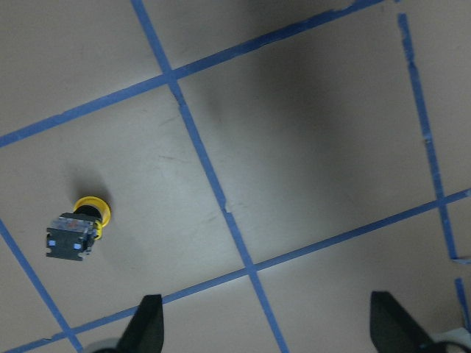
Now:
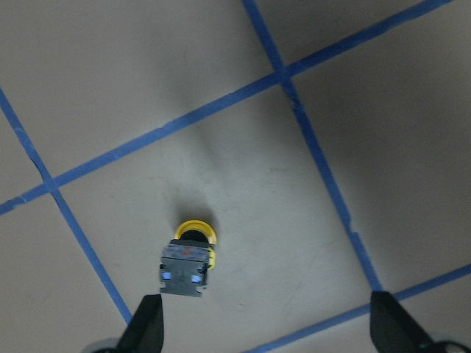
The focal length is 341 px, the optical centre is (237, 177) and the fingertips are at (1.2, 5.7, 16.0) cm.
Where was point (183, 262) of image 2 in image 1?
[66, 233]
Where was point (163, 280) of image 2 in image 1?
[49, 246]
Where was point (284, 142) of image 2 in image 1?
[171, 134]
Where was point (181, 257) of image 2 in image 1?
[65, 228]
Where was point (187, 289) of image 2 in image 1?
[69, 254]
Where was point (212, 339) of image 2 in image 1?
[107, 296]
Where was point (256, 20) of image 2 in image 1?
[147, 28]
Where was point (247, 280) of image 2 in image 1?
[138, 248]
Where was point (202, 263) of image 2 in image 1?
[83, 234]
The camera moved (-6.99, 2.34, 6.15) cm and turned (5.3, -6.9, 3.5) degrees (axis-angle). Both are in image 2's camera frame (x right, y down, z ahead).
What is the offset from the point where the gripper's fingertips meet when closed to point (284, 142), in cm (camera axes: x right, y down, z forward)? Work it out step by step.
Match in image 1: (171, 134)
Lens distortion: small
Without the rotation = (171, 134) rotated by (-5.3, 6.9, -3.5) degrees = (212, 169)
Parallax in x = 212 - 284 = -72 px
Pixels from centre = 212 - 237 = -25 px
Depth = (focal length * move right - pixels from centre * move ahead) / parallax = (341 * (-6.99) - (-25) * 6.15) / (-72) = (-2383.59 - (-153.75)) / (-72) = -2229.84 / (-72) = 31.0 cm
Right of the camera = (x - centre x) * depth / focal length = (284 - 237) * 31.0 / 341 = 4.3 cm
Down from the camera = (y - centre y) * depth / focal length = (142 - 177) * 31.0 / 341 = -3.2 cm
Offset = (right, down, depth) - fingertips = (4.3, -3.2, 31.0) - (1.2, 5.7, 16.0) = (3.1, -8.9, 15.0) cm
Is that point where the fingertips would close? no
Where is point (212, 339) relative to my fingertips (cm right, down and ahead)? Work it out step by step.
Match in image 1: (107, 296)
Lens distortion: small
Without the rotation = (107, 296) rotated by (-5.3, 6.9, -3.5) degrees = (157, 334)
Parallax in x = 157 - 212 = -55 px
Pixels from centre = 157 - 237 = -80 px
Depth = (focal length * move right - pixels from centre * move ahead) / parallax = (341 * (-6.99) - (-80) * 6.15) / (-55) = (-2383.59 - (-492)) / (-55) = -1891.59 / (-55) = 34.4 cm
Right of the camera = (x - centre x) * depth / focal length = (212 - 237) * 34.4 / 341 = -2.5 cm
Down from the camera = (y - centre y) * depth / focal length = (339 - 177) * 34.4 / 341 = 16.3 cm
Offset = (right, down, depth) - fingertips = (-2.5, 16.3, 34.4) - (1.2, 5.7, 16.0) = (-3.7, 10.6, 18.4) cm
Is that point where the fingertips would close? no
